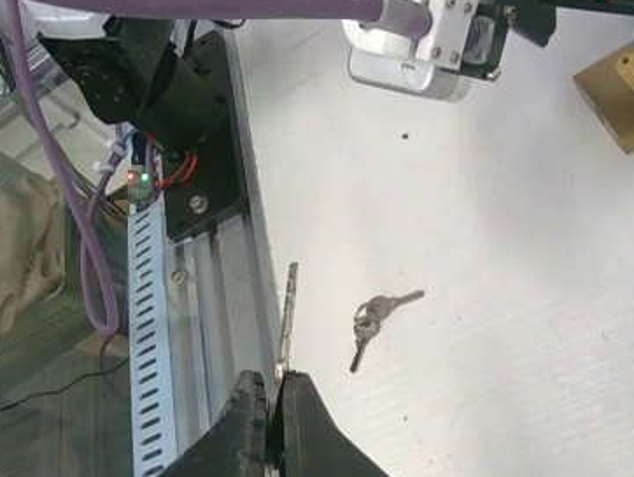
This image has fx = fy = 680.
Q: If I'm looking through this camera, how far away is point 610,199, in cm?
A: about 35.3cm
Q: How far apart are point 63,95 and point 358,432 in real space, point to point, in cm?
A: about 58.7cm
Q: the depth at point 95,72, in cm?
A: about 45.0cm
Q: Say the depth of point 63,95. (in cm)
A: about 78.2cm
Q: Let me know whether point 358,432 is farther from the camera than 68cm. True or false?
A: false
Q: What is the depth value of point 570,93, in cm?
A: about 39.5cm
